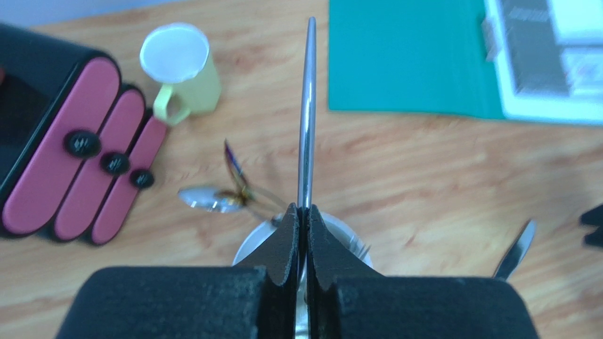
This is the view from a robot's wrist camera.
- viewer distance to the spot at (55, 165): 282 millimeters.
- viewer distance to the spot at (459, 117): 485 millimeters.
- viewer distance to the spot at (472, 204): 444 millimeters.
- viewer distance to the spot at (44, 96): 269 millimeters.
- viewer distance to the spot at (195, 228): 422 millimeters.
